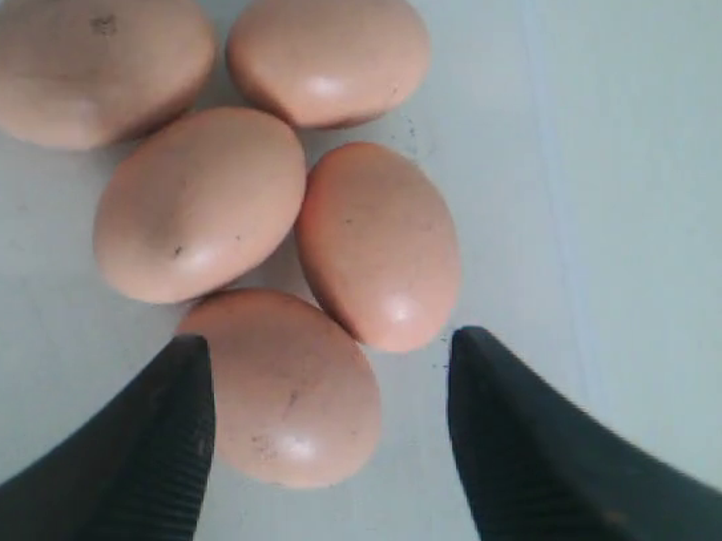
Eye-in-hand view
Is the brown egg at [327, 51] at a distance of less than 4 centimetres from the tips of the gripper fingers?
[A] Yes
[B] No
[B]
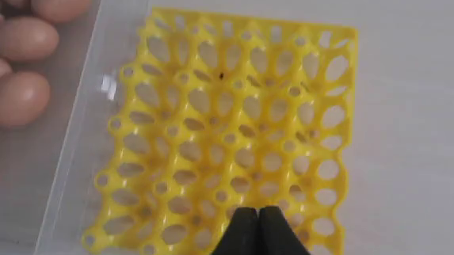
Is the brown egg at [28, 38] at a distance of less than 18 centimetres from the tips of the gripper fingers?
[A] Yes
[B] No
[B]
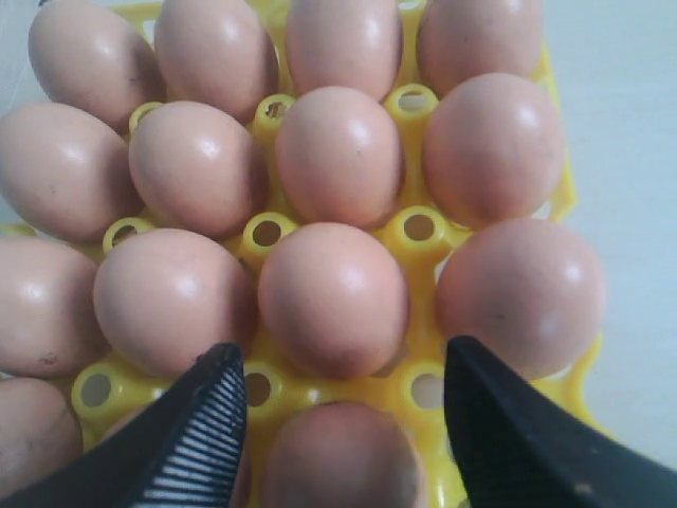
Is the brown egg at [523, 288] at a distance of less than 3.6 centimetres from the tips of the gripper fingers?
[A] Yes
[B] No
[B]
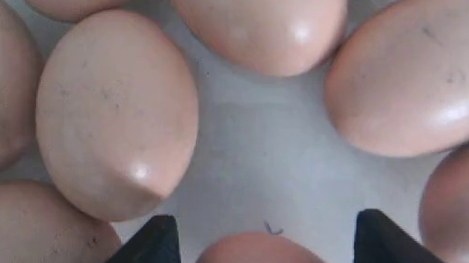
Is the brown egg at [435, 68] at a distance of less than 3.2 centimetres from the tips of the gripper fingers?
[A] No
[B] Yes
[A]
